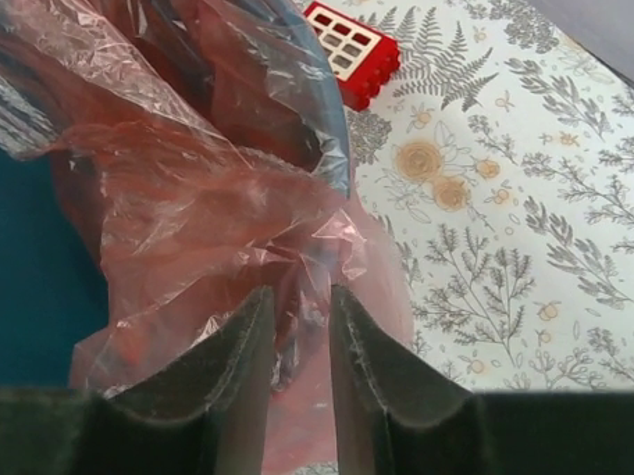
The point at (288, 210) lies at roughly 164 mm from the camera.
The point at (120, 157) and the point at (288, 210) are 75 mm apart.
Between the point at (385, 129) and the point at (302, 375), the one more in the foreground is the point at (302, 375).
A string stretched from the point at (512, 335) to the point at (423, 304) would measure 69 mm.
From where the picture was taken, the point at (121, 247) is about 181 mm away.
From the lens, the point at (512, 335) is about 412 mm away.
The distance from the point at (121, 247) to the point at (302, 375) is 76 mm.
